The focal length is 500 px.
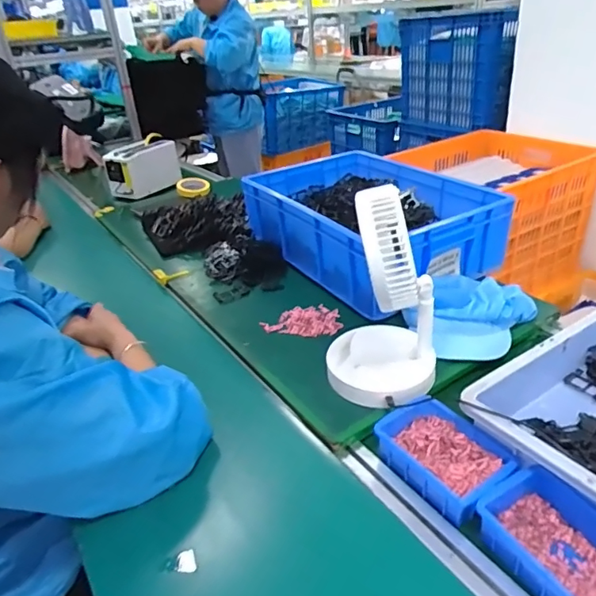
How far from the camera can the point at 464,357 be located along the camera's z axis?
756 millimetres

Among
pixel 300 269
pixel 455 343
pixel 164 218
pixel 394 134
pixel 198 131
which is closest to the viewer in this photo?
pixel 455 343

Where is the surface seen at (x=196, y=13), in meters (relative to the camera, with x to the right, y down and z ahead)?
(-0.423, -1.185, 2.073)

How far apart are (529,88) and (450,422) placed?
1380 mm

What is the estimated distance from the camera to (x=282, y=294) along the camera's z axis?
1.004 m

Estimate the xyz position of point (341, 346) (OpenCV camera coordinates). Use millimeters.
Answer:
(71, 78, 801)

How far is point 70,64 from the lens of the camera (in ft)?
7.782

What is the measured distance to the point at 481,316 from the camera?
30.17 inches

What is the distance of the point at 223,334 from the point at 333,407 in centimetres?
27.1

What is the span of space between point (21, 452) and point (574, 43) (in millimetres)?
1662

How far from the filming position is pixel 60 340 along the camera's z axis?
530 mm

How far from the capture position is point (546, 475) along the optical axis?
0.540 m

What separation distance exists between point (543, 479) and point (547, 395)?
184 mm

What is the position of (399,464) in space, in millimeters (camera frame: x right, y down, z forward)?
(123, 200, 604)

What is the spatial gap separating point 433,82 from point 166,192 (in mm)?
1060

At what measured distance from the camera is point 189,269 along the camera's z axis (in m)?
1.137

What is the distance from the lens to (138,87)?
80.27 inches

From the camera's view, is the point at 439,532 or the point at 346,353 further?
the point at 346,353

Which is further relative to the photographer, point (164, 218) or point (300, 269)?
point (164, 218)

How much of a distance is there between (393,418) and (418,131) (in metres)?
1.729

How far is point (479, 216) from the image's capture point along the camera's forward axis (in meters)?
0.877

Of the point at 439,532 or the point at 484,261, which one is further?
the point at 484,261

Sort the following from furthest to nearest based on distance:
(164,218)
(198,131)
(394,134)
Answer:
1. (198,131)
2. (394,134)
3. (164,218)
